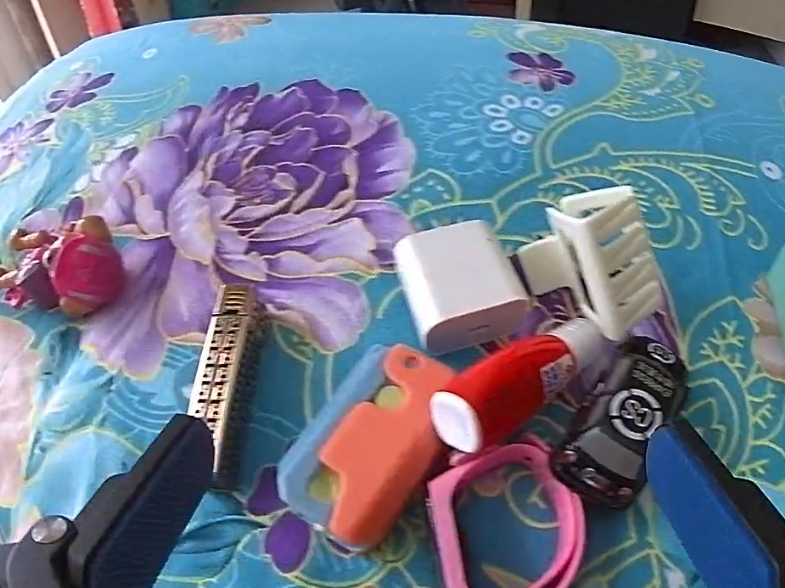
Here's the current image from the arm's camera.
(1) If this photo were printed on clear film and viewed from the back, would the black toy car be on the left or right of the white charger?
Solution: Left
(2) If the photo is flipped horizontally, on which side of the white charger would the black toy car appear: left or right?
Solution: Left
(3) From the point of view of a person staring straight into this camera, is the cream comb clip toward their left or right?
Solution: Left
(4) Would panning the wrist camera slightly left bring the cream comb clip nearer the image centre?
Solution: No
